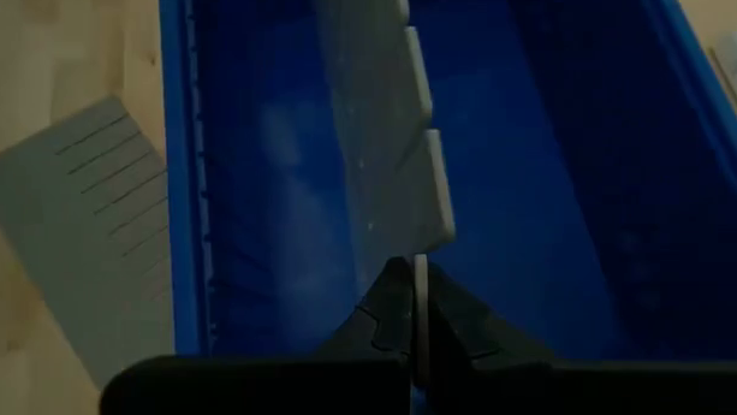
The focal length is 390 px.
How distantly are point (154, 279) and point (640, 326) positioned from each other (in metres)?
0.522

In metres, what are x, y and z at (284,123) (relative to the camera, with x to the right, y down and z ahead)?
(-0.098, -0.098, 0.458)

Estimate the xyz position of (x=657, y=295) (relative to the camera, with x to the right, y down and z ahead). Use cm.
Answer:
(27.6, 8.4, 36.5)

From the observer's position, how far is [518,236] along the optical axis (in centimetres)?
43.4

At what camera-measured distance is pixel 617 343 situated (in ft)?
1.322

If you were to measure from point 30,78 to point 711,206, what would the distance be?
2.507ft

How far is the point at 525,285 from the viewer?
1.369ft

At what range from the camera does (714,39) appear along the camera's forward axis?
0.590 metres

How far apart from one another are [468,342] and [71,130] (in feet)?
1.924

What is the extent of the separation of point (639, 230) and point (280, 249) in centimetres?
36.1

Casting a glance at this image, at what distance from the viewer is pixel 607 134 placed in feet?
1.306

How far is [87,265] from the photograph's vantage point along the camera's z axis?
44.1 centimetres

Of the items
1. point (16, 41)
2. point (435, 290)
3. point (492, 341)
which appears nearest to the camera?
point (492, 341)

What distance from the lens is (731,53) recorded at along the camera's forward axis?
57.6 cm

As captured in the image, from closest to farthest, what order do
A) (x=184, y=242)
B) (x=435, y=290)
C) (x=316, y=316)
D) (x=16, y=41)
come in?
(x=435, y=290)
(x=184, y=242)
(x=316, y=316)
(x=16, y=41)

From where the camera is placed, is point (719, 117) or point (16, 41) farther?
point (16, 41)

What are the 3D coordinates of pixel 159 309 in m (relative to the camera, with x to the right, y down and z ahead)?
(-0.231, 0.113, 0.430)

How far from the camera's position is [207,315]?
0.898ft

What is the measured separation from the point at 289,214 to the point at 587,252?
0.335 meters

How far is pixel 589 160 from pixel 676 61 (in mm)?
129

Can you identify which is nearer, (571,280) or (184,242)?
(184,242)

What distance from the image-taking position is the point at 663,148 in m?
0.341

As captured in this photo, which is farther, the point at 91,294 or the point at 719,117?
the point at 91,294
